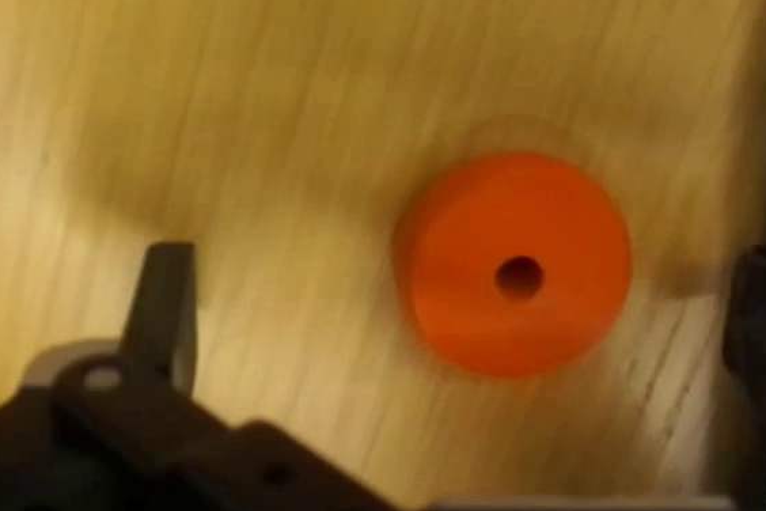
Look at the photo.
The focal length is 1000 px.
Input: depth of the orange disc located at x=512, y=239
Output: 6.1 in.
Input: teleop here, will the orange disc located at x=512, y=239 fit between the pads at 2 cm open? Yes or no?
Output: No.
